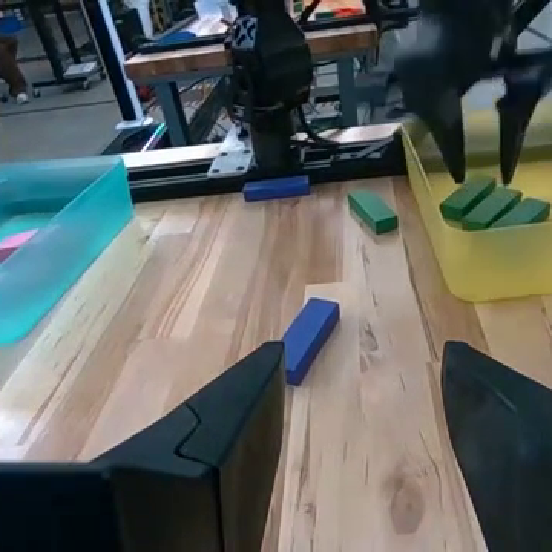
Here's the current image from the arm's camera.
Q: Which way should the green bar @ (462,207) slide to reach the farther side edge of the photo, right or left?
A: left
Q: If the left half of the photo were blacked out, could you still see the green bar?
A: yes
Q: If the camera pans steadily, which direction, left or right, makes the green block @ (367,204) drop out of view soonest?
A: left
